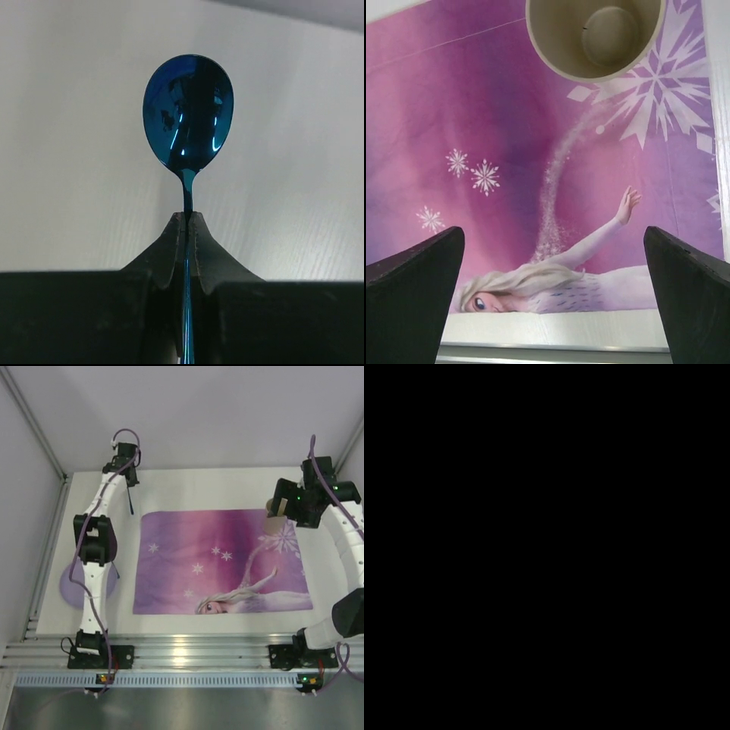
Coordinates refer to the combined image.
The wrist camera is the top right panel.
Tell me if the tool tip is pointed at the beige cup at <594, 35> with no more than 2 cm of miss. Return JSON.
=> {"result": false}
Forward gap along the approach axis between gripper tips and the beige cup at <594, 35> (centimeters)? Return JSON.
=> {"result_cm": 23}
